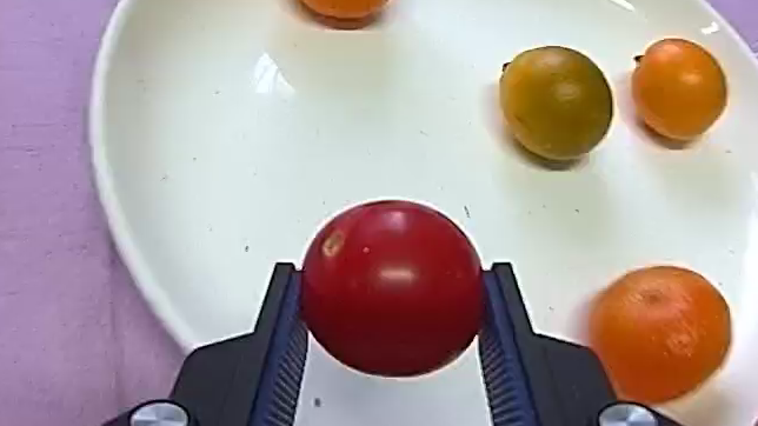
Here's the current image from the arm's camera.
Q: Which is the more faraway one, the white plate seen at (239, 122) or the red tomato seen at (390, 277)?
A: white plate
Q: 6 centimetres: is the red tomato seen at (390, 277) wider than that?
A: No.
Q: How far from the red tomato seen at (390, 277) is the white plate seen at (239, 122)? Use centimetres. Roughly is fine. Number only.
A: 14
